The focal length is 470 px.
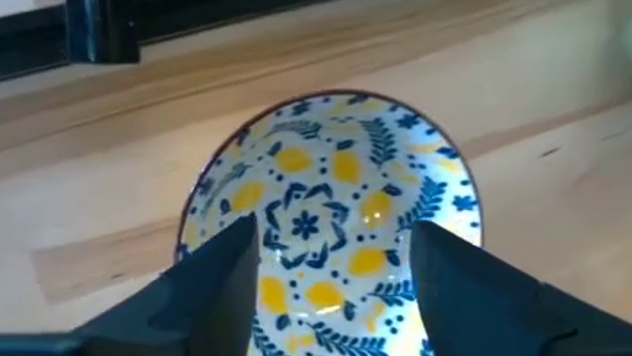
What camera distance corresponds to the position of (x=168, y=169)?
0.204m

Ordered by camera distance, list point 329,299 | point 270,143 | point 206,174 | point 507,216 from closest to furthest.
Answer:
point 206,174 → point 270,143 → point 329,299 → point 507,216

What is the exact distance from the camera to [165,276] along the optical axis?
7.3 centimetres

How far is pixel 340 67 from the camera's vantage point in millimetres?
223

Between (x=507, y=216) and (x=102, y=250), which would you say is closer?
(x=102, y=250)

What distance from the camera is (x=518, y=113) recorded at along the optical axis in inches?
10.16

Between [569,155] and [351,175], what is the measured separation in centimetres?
14.1

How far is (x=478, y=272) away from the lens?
3.13 inches

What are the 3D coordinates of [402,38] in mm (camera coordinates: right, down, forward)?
(42, -68, 231)

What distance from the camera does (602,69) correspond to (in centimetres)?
27.2

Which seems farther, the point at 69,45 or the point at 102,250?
the point at 102,250

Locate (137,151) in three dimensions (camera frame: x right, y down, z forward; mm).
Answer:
(-76, -12, 199)

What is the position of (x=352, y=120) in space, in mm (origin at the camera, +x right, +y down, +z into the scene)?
(14, -23, 185)

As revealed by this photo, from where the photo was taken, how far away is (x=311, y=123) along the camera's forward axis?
0.608ft

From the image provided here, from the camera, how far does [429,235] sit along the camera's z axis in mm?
97

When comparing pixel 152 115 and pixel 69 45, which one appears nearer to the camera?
pixel 69 45

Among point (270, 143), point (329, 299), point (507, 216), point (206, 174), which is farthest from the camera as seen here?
point (507, 216)

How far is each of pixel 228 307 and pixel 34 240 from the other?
6.07 inches

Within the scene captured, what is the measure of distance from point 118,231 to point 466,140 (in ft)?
0.576

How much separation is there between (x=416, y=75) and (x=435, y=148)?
66 millimetres

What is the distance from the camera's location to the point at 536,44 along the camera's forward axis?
0.841ft

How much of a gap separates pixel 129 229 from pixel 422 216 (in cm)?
12.7

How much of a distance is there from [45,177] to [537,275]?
259 millimetres
